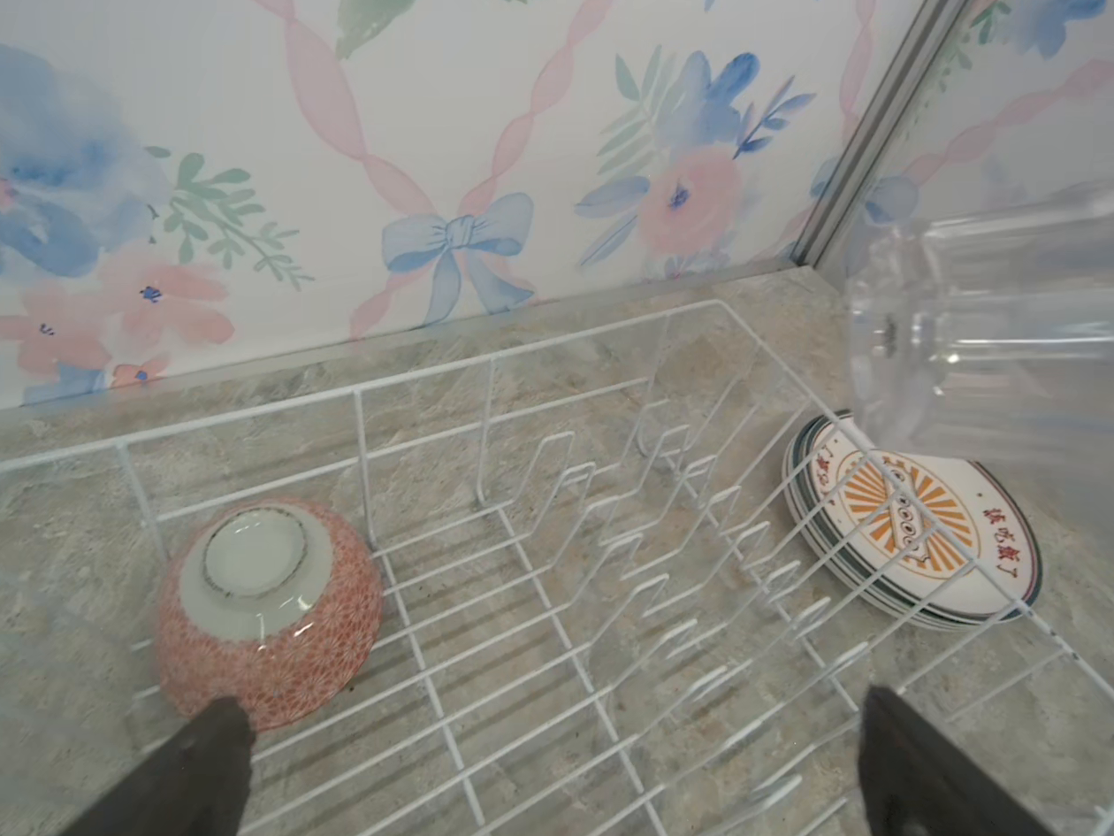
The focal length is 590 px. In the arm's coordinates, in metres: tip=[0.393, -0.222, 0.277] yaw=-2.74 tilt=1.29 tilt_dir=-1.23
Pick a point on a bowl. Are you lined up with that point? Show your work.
Bowl: at (270, 587)
Spot straight below the gripper: below the image
Offset right in the image ≈ -0.096 m
Offset up in the image ≈ 0.114 m
Image right, in the arm's axes = (cos(yaw), sin(yaw)) = (cos(-2.74), sin(-2.74)) = (-0.920, -0.391)
Image up, in the arm's axes = (-sin(yaw), cos(yaw)) = (0.391, -0.920)
Move = offset right × image right + offset up × image up = -0.096 × (-0.920, -0.391) + 0.114 × (0.391, -0.920) = (0.133, -0.067) m
New position = tip + move = (0.393, -0.222) + (0.133, -0.067) = (0.526, -0.289) m
Distance to move = √(0.133² + (-0.067)²) = 0.149 m
Lined up (within 0.02 m)? 0.149 ≥ 0.02, so no
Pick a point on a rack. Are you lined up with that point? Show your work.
Rack: at (606, 691)
Spot straight below the gripper: below the image
Offset right in the image ≈ 0.091 m
Offset up in the image ≈ 0.114 m
Image right, in the arm's axes = (cos(yaw), sin(yaw)) = (cos(-2.74), sin(-2.74)) = (-0.920, -0.391)
Image up, in the arm's axes = (-sin(yaw), cos(yaw)) = (0.391, -0.920)
Move = offset right × image right + offset up × image up = 0.091 × (-0.920, -0.391) + 0.114 × (0.391, -0.920) = (-0.039, -0.140) m
New position = tip + move = (0.393, -0.222) + (-0.039, -0.140) = (0.354, -0.362) m
Distance to move = √((-0.039)² + (-0.140)²) = 0.145 m
Lined up (within 0.02 m)? 0.145 ≥ 0.02, so no
